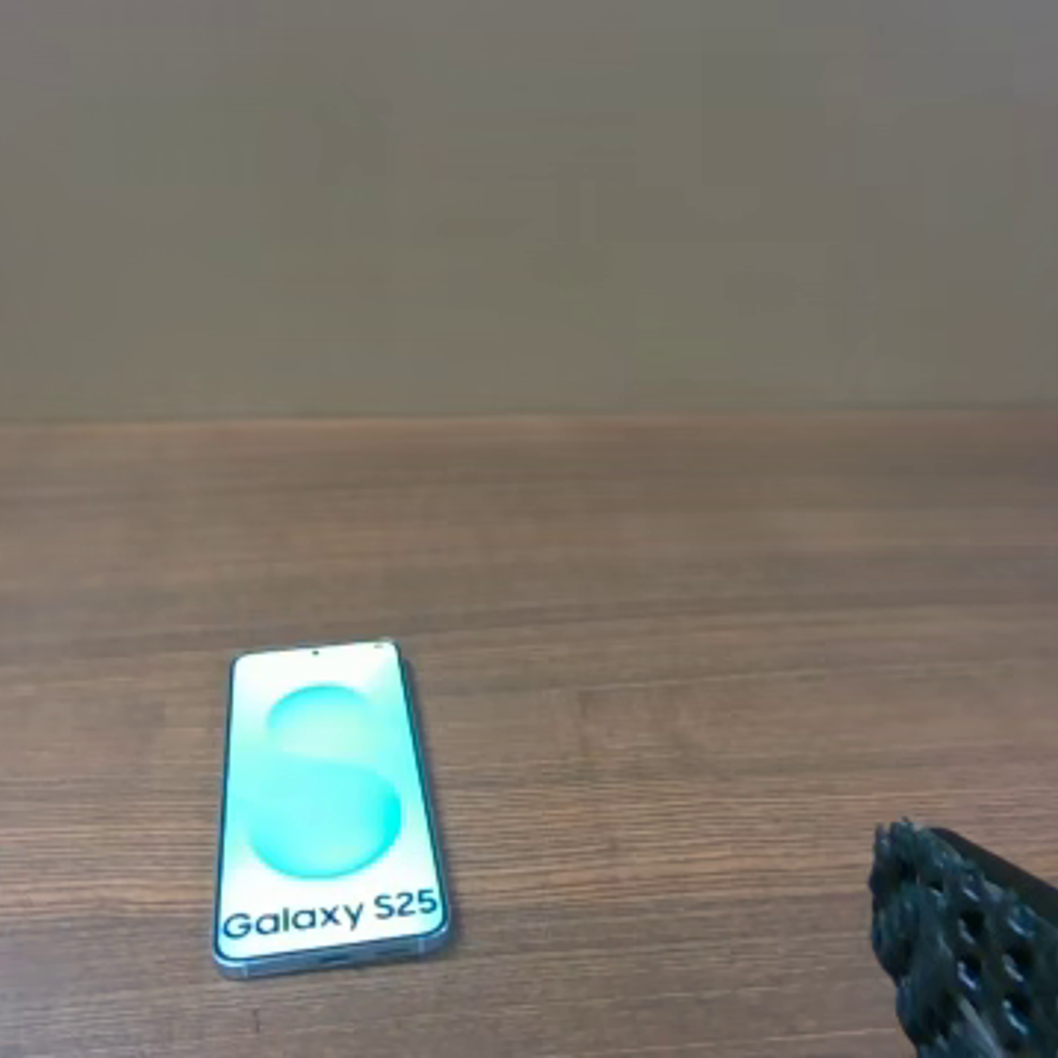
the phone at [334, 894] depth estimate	29cm.
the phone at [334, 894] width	7cm.
